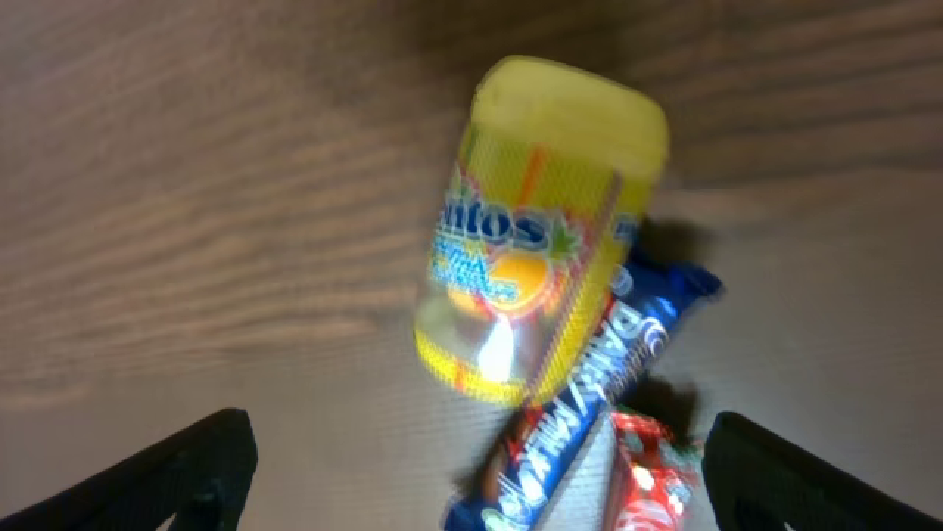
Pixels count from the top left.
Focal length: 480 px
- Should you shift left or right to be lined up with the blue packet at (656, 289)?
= right
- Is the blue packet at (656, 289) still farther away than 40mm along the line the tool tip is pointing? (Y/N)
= Y
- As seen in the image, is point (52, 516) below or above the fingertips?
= below
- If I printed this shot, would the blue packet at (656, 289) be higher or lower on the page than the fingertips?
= higher
